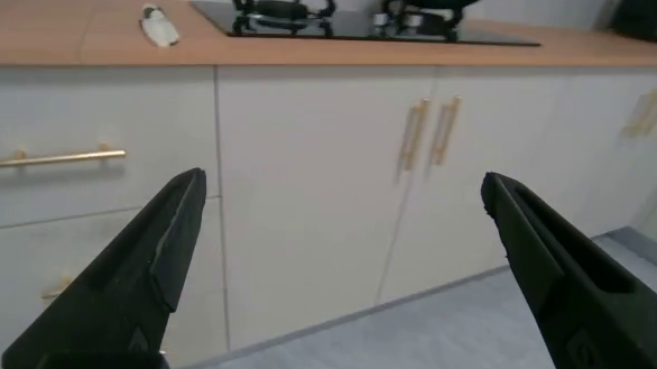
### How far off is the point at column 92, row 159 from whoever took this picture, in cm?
About 44.7 centimetres

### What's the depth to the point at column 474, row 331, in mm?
About 1078 millimetres

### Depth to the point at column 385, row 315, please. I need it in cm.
About 106.8 centimetres

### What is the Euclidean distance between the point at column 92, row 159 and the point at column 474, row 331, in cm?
About 106.7 centimetres

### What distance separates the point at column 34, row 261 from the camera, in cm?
About 49.3 centimetres

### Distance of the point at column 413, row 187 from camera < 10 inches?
Nope

